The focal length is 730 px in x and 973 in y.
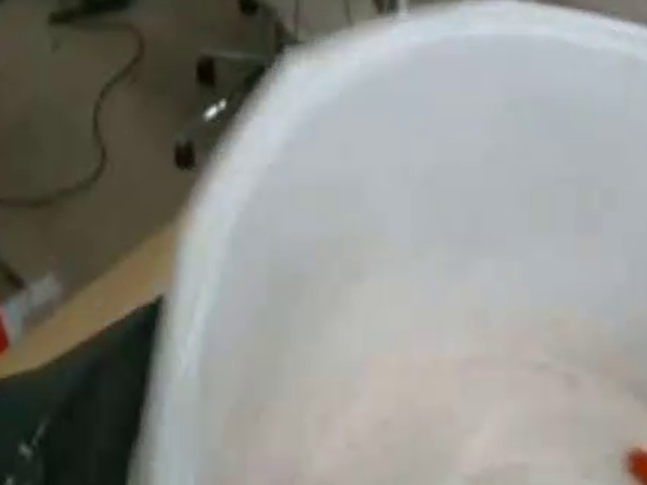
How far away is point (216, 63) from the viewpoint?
245.7 centimetres

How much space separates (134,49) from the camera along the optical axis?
2.601 meters

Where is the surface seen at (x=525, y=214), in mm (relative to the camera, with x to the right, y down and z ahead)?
(61, -6, 216)

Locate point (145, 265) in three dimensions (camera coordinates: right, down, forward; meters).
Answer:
(-0.151, 0.016, 0.636)

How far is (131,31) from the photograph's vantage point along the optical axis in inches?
105.32

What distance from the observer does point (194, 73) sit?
8.201ft

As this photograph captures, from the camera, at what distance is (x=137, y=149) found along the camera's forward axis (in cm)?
224.2

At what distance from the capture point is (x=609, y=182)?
209mm

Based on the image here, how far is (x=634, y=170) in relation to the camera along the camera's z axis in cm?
20.7

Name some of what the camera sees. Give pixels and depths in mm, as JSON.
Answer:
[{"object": "white bowl", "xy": [625, 255], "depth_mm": 213}]

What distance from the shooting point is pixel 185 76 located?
8.163ft
